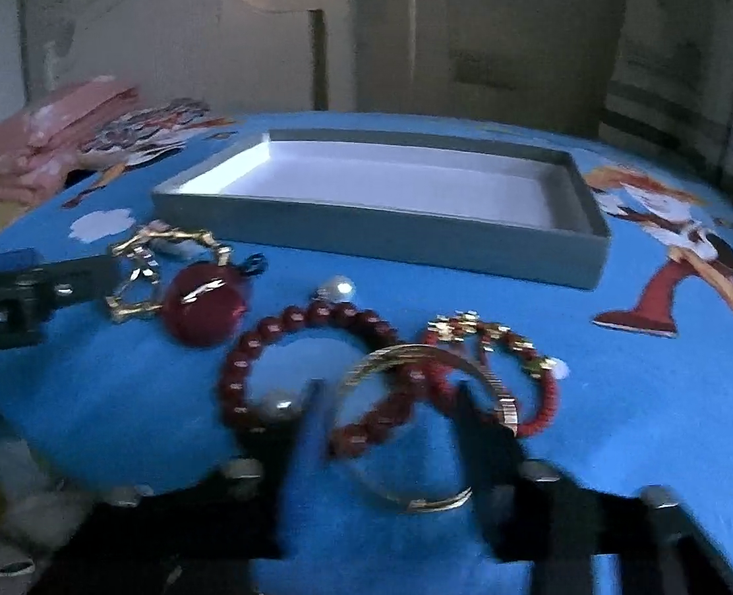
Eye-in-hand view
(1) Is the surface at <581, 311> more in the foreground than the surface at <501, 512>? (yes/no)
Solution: No
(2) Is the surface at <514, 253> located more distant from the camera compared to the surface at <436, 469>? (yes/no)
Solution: Yes
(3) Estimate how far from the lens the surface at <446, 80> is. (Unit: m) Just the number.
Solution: 0.920
